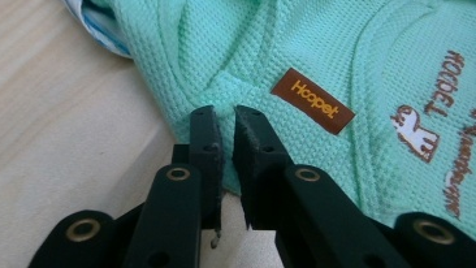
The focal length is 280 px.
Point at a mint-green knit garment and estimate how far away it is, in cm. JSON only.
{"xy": [359, 20], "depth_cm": 14.2}
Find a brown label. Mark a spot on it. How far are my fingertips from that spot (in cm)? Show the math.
Where the fingertips would meet: pixel (224, 130), depth ≈ 11.4 cm
Brown label: pixel (294, 89), depth ≈ 10.6 cm
Ahead = object depth - fingertip depth = 10.6 - 11.4 = -0.8 cm
Right of the fingertips ≈ 2.6 cm
Down from the fingertips ≈ -1.6 cm
Total distance = √(ahead² + right² + down²) = √((-0.8)² + 2.6² + (-1.6)²) = 3.2 cm
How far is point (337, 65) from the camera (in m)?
0.124
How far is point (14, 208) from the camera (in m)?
0.100
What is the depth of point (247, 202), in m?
0.078
